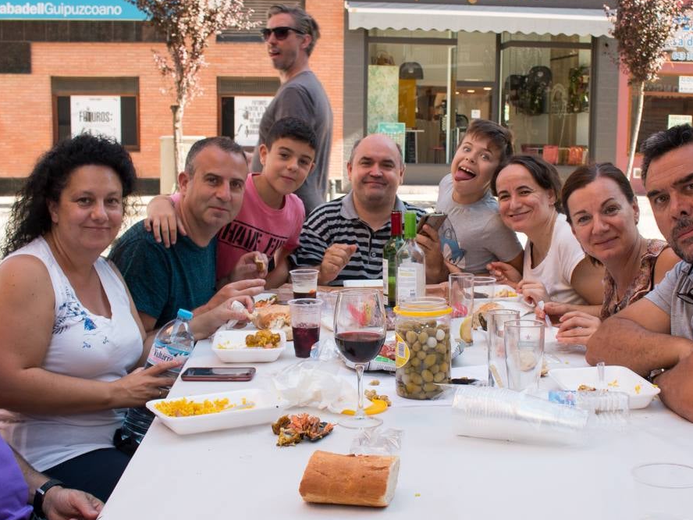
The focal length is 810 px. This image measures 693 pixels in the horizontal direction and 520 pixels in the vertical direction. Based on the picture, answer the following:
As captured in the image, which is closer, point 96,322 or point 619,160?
point 96,322

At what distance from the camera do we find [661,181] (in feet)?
7.90

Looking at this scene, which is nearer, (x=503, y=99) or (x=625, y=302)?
(x=625, y=302)

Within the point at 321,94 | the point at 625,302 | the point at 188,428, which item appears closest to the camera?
the point at 188,428

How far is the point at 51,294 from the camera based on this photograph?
8.44ft

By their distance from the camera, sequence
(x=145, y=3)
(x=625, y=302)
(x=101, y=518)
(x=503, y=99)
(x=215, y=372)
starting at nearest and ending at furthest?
(x=101, y=518), (x=215, y=372), (x=625, y=302), (x=145, y=3), (x=503, y=99)

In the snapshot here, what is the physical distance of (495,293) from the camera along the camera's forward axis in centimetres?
371

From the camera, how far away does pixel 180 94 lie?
1566cm

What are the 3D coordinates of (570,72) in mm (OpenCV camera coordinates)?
(5141, -4304, 18257)

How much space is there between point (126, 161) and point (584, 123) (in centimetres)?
1689

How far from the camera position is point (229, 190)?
370 centimetres

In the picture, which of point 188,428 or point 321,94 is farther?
point 321,94

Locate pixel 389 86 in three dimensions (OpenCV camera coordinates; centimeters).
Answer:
(95, -385, 1796)

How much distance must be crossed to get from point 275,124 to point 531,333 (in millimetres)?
2809

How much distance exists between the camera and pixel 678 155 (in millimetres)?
2381

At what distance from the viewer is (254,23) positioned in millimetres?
17574

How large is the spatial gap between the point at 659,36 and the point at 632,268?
43.1 feet

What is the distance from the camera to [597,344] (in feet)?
8.36

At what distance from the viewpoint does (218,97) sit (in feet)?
58.2

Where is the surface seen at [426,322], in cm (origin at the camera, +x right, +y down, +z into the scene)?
(22, 17, 222)

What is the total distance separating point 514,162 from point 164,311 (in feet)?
6.29

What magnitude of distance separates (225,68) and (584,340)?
15.9 m

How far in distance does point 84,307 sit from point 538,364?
4.91 ft
